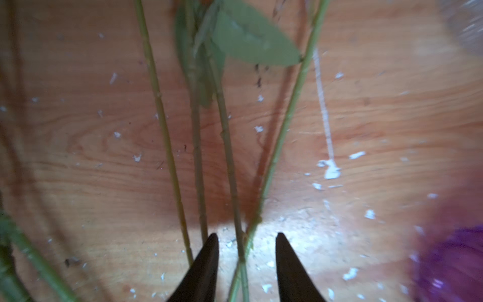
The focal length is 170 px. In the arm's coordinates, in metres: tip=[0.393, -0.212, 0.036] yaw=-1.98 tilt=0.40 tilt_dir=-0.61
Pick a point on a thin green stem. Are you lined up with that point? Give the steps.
Thin green stem: at (197, 104)
Spot straight below the gripper: (241, 222)
Offset right in the picture: about -0.028 m
Offset up in the picture: about 0.074 m
Picture right, in the arm's axes = (cos(yaw), sin(yaw)) = (cos(-1.98), sin(-1.98)) = (-0.398, -0.917)
Picture up, in the arm's axes = (-sin(yaw), cos(yaw)) = (0.917, -0.398)
Move = offset right * picture right + offset up * picture up = -0.028 * (-0.398, -0.917) + 0.074 * (0.917, -0.398) = (0.079, -0.004) m
New position = tip + move = (0.393, -0.212) + (0.079, -0.004) = (0.472, -0.216) m
Distance to move = sqrt(0.079^2 + (-0.004)^2) = 0.079 m
Lined up (within 0.02 m)? 0.079 >= 0.02, so no
